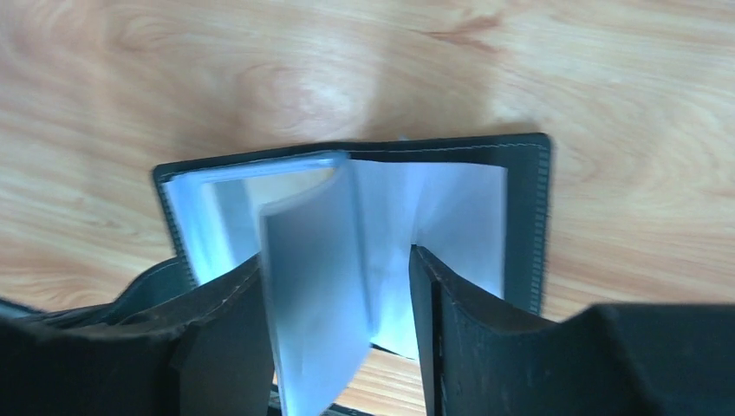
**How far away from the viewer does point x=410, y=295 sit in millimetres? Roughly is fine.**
About 162 millimetres

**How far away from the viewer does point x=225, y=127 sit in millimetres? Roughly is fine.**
About 159 millimetres

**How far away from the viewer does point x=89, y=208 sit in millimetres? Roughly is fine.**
About 192 millimetres

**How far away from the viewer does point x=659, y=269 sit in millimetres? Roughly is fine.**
About 148 millimetres

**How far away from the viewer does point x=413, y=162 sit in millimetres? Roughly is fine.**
About 141 millimetres

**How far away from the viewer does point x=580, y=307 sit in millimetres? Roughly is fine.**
About 161 millimetres

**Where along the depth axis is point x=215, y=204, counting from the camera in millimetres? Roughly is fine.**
About 151 millimetres

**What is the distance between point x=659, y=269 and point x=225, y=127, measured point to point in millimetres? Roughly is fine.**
About 188 millimetres

